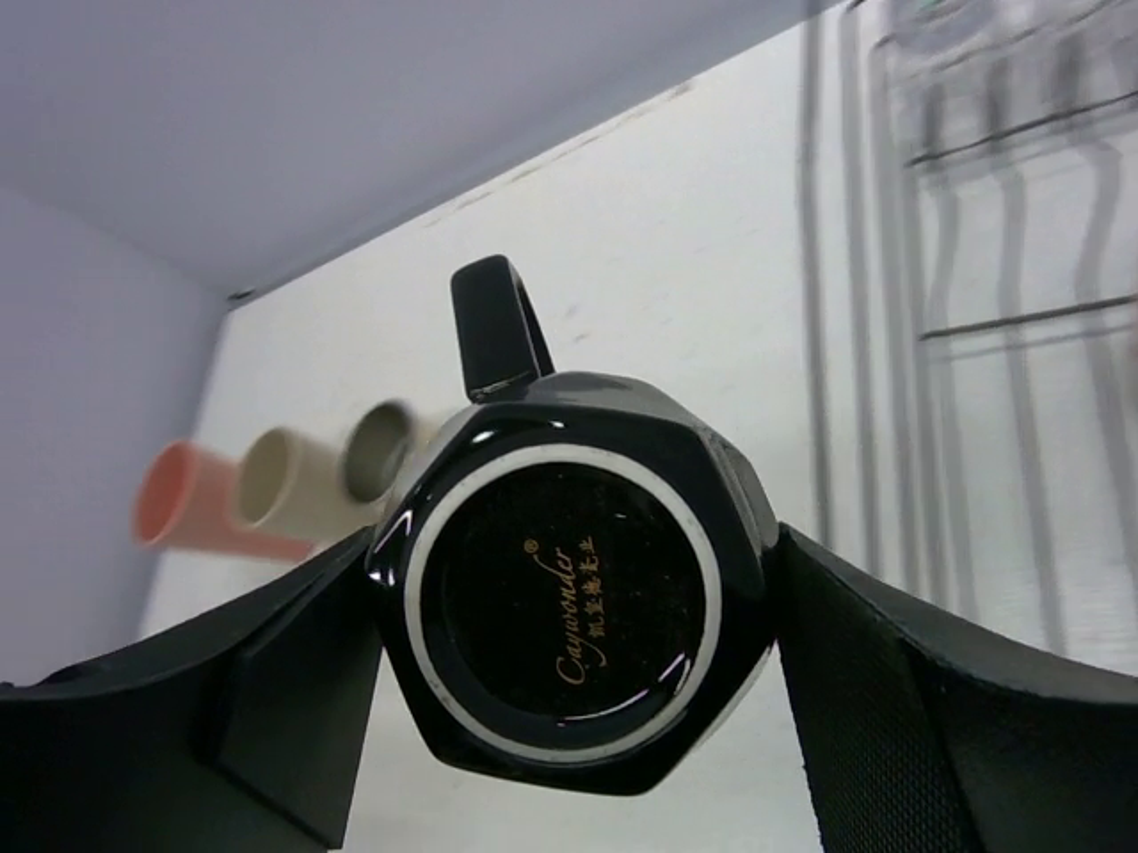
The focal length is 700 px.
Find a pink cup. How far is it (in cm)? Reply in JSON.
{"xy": [187, 487], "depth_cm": 51.7}
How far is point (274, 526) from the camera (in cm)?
49.1
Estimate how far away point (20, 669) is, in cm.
69.0
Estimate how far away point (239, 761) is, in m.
0.076
